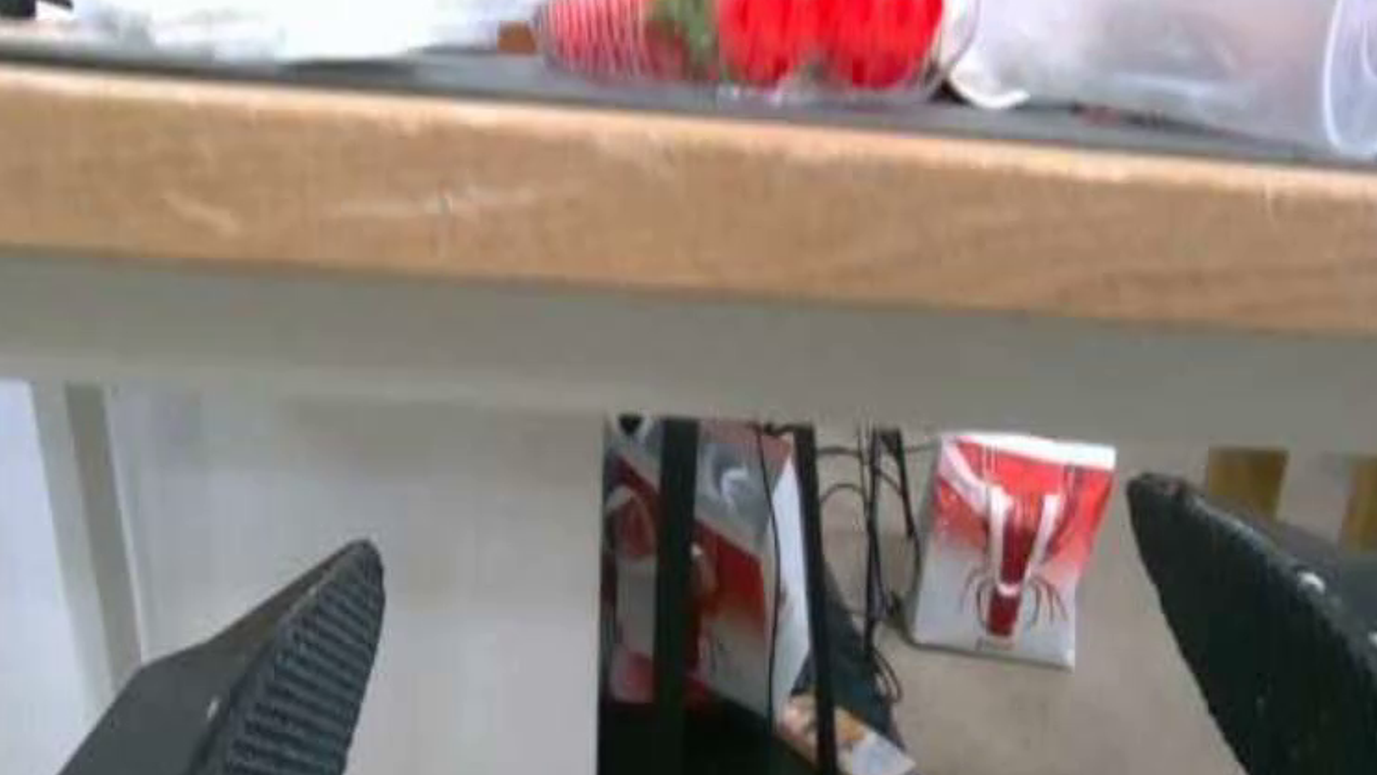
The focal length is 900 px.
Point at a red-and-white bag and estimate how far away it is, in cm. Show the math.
Location: (1018, 503)
Edge pixels: (921, 531), (1086, 556)
Size in the image = √((1086 - 921)² + (556 - 531)²) = 167 px
Actual size ≈ 26.9 cm
Depth = focal length · actual size / size in the image = 900 · 26.9 / 167 = 145.0 cm
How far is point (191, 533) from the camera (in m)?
0.836
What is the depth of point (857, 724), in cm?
120.7
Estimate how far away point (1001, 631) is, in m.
1.555
